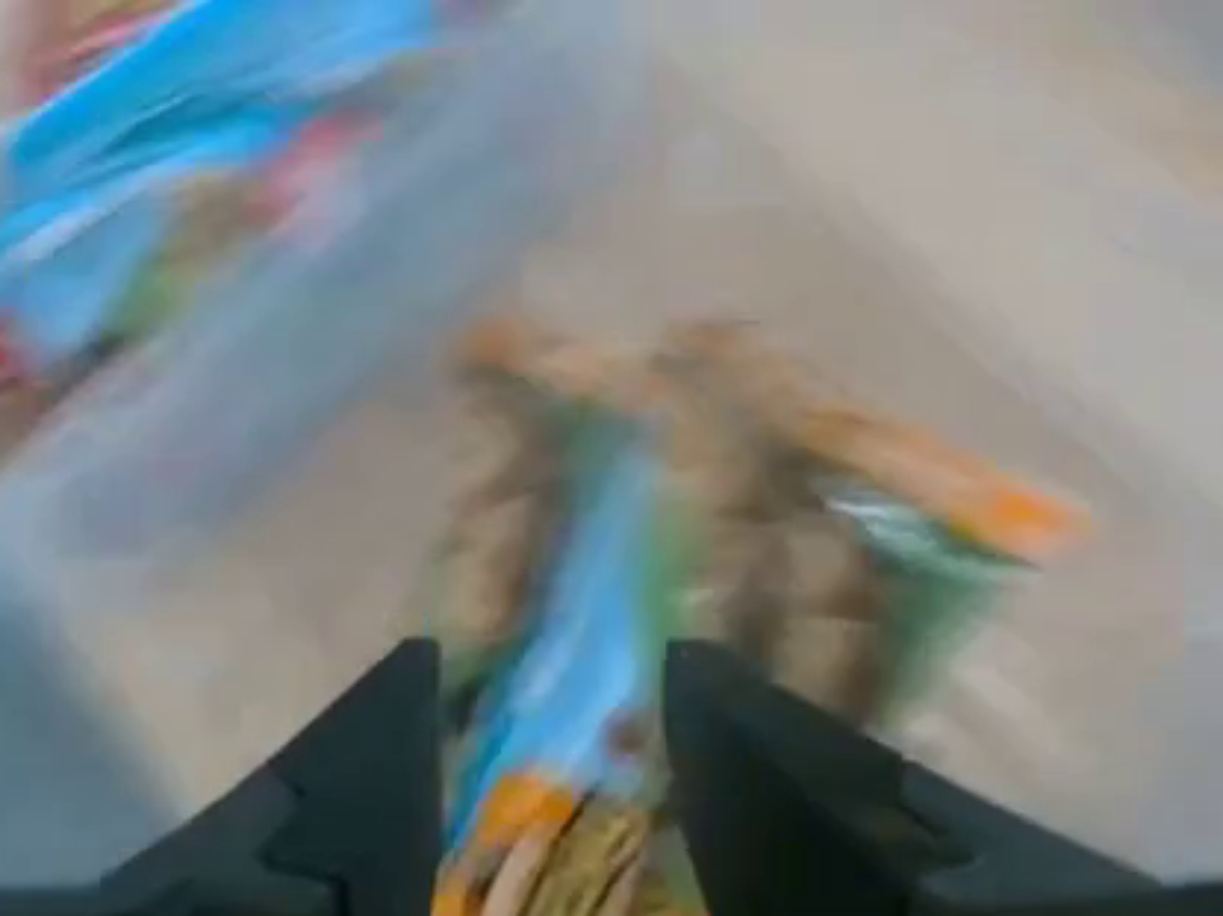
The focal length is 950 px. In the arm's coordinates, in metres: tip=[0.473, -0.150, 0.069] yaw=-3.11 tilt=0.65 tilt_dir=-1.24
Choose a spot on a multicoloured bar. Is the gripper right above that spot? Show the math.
Multicoloured bar: at (549, 734)
Going straight down, the gripper lands at: (606, 714)
Gap right in the image ≈ -0.009 m
Gap up in the image ≈ -0.004 m
Image right, in the arm's axes = (cos(yaw), sin(yaw)) = (cos(-3.11), sin(-3.11)) = (-1.000, -0.032)
Image up, in the arm's axes = (-sin(yaw), cos(yaw)) = (0.032, -1.000)
Move = gap right × image right + gap up × image up = -0.009 × (-1.000, -0.032) + (-0.004) × (0.032, -1.000) = (0.009, 0.004) m
Target = tip + move = (0.473, -0.150) + (0.009, 0.004) = (0.482, -0.146) m
Distance to move = √(0.009² + 0.004²) = 0.010 m
Lined up (within 0.02 m)? 0.010 < 0.02, so yes
